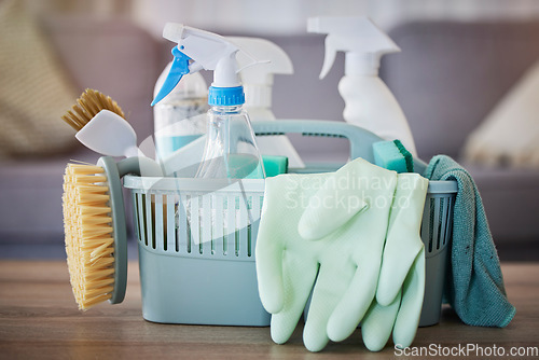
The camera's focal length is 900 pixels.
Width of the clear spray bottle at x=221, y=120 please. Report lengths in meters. 0.106 m.
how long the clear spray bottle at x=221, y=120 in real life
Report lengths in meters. 0.253 m.
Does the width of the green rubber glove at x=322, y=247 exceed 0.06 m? Yes.
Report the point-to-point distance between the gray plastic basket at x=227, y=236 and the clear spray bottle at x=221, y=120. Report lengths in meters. 0.131 m.
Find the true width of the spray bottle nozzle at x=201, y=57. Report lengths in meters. 0.096 m.
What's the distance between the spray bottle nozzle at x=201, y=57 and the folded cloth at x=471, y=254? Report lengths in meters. 0.370 m.
